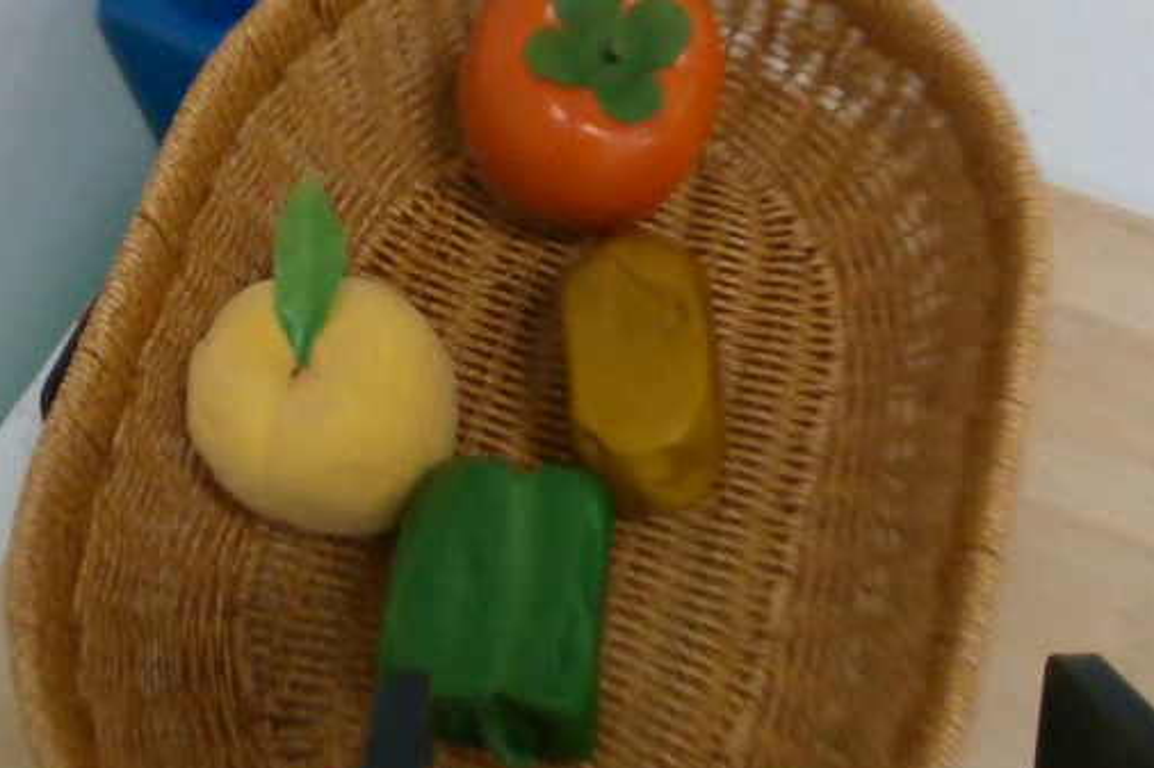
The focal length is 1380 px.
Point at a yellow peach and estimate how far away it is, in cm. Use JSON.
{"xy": [320, 409], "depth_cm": 39.2}
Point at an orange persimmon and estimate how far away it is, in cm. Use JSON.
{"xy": [587, 103], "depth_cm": 42.9}
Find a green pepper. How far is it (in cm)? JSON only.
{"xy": [502, 602], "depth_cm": 37.5}
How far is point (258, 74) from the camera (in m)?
0.445
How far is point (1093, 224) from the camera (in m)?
0.490
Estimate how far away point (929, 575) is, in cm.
39.1
